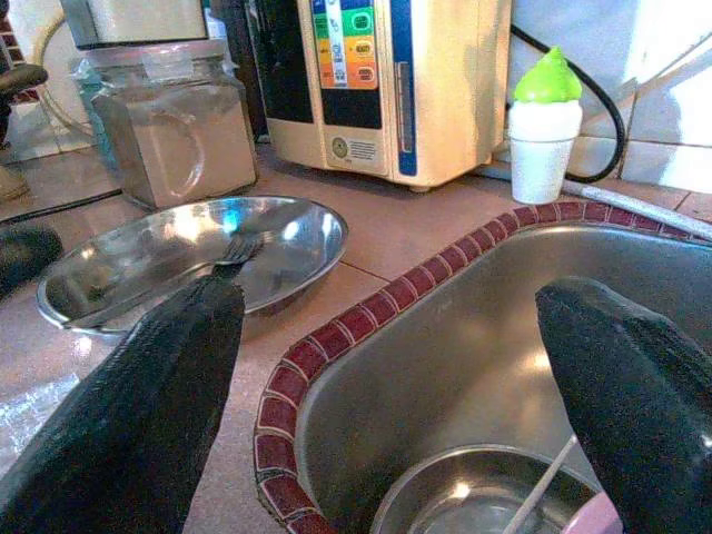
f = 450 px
The z-distance from the camera to the surface at (217, 201) is 34 cm.
The z-distance from the camera to the surface at (567, 403) is 9 cm.
The z-distance from the camera to the surface at (620, 119) is 36 cm.
